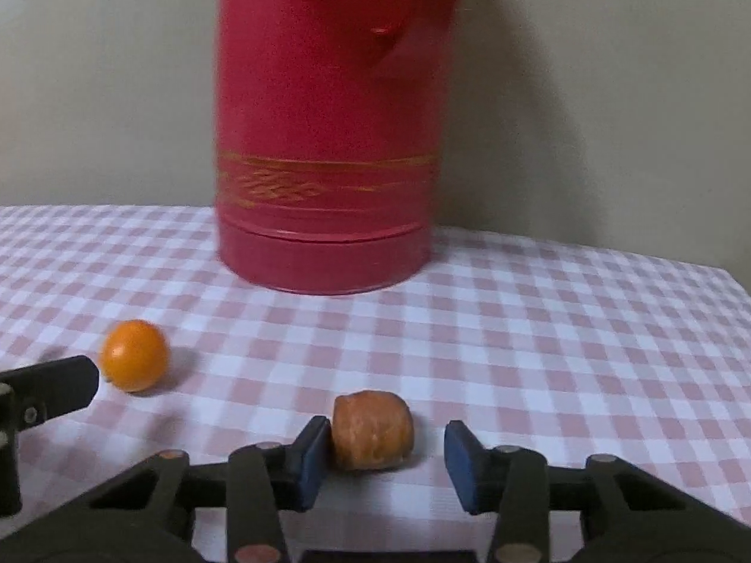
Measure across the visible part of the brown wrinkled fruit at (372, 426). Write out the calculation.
Physical span: about 2.6 cm
Edges: (371, 390), (375, 471)
Span in the image = sqrt((375 - 371)^2 + (471 - 390)^2) = 81 px
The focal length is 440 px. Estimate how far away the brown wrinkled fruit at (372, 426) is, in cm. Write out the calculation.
Depth = focal length * physical span / span in the image = 440 * 2.6 / 81 = 14.1 cm
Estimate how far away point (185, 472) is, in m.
0.080
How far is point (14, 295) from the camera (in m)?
0.222
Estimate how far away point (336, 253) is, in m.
0.244
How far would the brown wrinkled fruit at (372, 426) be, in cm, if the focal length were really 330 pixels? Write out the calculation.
Depth = focal length * physical span / span in the image = 330 * 2.6 / 81 = 10.6 cm
